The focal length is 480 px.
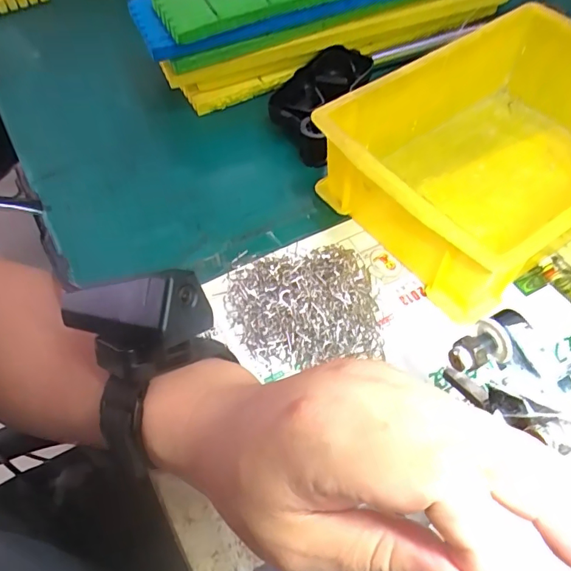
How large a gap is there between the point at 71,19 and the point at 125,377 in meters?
0.462

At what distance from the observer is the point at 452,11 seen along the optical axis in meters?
0.525

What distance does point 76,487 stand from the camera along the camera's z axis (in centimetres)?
43.5

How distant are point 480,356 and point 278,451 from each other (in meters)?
0.090

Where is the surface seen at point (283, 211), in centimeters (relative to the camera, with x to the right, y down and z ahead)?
(-0.1, -5.8, 40.6)

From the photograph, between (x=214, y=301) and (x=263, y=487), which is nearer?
(x=263, y=487)

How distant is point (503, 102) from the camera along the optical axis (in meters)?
0.476

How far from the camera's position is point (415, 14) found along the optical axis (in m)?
0.508

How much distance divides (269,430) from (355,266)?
228 millimetres

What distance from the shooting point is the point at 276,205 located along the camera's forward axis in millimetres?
409

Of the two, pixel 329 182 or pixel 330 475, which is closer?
pixel 330 475

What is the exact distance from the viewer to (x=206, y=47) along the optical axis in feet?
1.450

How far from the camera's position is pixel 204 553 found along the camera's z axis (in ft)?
0.844

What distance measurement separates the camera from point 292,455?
0.144m

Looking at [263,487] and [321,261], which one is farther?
[321,261]

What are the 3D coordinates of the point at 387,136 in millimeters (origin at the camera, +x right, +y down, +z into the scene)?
(85, -122, 426)

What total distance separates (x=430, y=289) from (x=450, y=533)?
0.790ft

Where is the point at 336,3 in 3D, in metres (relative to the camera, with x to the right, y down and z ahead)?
(0.046, -0.247, 0.468)

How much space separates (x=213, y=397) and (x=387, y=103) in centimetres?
28.3

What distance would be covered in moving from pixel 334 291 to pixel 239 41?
248 mm

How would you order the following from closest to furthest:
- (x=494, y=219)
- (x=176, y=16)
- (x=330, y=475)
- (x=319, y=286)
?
(x=330, y=475), (x=319, y=286), (x=494, y=219), (x=176, y=16)

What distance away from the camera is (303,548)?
0.152 metres

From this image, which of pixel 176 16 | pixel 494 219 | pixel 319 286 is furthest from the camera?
pixel 176 16
